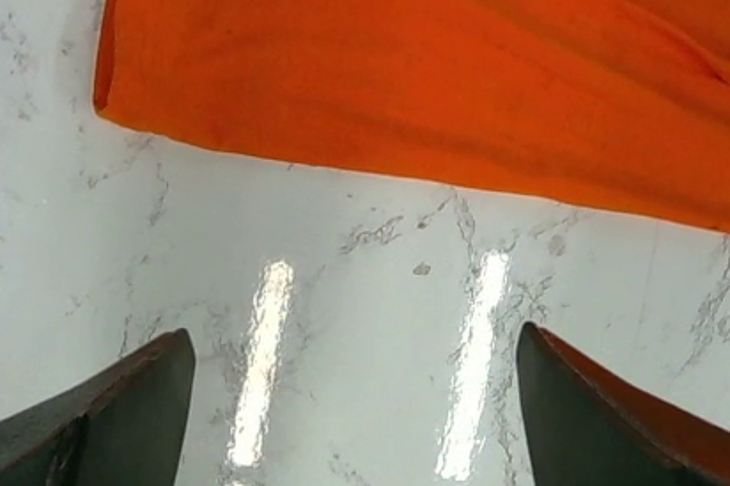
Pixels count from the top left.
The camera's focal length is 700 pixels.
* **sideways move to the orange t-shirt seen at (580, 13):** 5.2 in to the right.
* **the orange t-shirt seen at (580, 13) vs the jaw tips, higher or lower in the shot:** Higher.
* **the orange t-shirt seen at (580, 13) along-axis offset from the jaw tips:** 11.2 in.
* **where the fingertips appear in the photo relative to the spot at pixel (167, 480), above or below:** Above.
